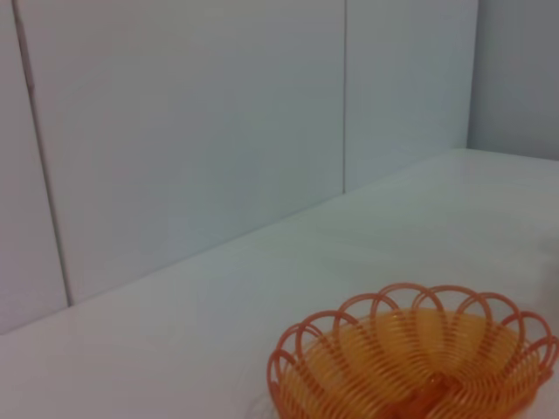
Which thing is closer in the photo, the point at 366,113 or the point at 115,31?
the point at 115,31

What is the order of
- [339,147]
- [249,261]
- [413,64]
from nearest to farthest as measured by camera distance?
[249,261] < [339,147] < [413,64]

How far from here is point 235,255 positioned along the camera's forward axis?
535mm

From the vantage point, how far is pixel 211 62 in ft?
1.61

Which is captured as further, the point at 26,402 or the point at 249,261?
the point at 249,261

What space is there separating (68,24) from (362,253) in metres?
0.33

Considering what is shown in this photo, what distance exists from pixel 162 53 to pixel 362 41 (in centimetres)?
29.1

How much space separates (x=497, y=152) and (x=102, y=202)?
0.69m

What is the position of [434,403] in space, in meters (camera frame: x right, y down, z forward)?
(0.092, 0.110, 0.309)

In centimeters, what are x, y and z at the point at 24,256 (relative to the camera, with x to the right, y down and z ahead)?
(-19.1, 3.4, 41.2)

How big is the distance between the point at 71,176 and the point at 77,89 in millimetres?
68

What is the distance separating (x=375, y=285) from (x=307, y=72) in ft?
0.84

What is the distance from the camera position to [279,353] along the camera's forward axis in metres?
0.29

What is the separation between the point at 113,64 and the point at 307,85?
0.782ft

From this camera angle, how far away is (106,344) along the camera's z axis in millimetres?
398

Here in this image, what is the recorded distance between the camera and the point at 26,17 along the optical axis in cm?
37.0

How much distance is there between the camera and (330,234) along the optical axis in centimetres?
57.6

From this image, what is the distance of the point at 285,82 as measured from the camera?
1.866 feet

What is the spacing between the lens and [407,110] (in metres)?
0.77

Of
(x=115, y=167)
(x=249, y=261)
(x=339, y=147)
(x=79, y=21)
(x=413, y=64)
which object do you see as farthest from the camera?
(x=413, y=64)

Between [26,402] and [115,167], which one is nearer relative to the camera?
[26,402]

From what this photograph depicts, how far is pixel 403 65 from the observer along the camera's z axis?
0.73m

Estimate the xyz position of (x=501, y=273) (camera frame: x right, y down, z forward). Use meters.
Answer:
(0.202, 0.055, 0.475)
